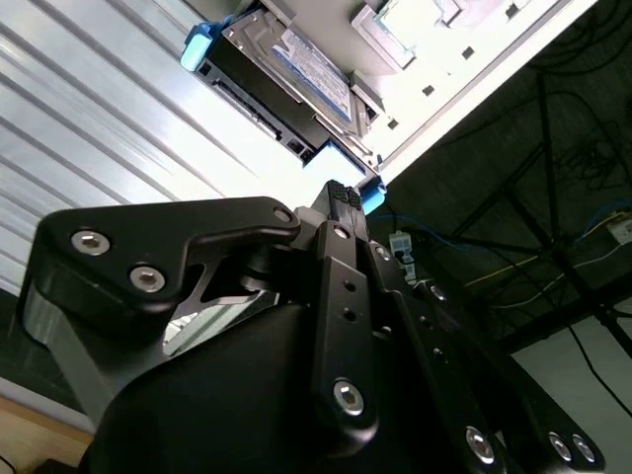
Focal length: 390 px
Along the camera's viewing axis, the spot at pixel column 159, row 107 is 13.5 in out.
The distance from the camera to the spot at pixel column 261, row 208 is 4.3 in.
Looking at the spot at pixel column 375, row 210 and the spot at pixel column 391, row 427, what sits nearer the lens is the spot at pixel column 391, row 427.
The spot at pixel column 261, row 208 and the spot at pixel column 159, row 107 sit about 11.2 in from each other.
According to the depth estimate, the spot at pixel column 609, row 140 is 46.7 in from the camera.
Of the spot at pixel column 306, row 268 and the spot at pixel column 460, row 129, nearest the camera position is the spot at pixel column 306, row 268.
